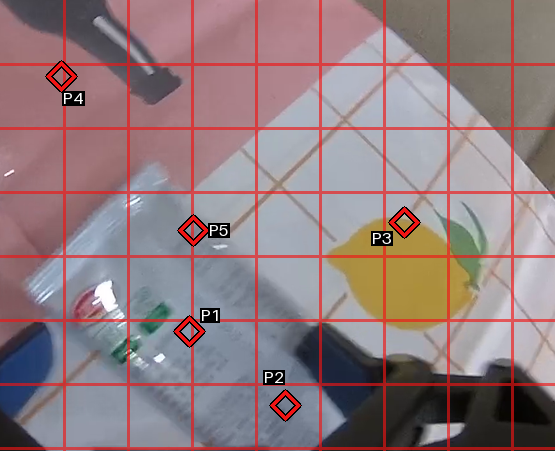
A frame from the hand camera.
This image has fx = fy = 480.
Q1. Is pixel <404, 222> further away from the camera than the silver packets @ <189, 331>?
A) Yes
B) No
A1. A)

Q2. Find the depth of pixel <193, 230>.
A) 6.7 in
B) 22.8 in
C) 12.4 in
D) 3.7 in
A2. A)

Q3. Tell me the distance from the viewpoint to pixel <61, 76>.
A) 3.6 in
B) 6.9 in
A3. B)

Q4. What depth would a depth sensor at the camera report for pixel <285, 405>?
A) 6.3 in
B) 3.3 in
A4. A)

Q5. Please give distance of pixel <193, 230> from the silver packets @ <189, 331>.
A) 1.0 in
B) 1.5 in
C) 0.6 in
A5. B)

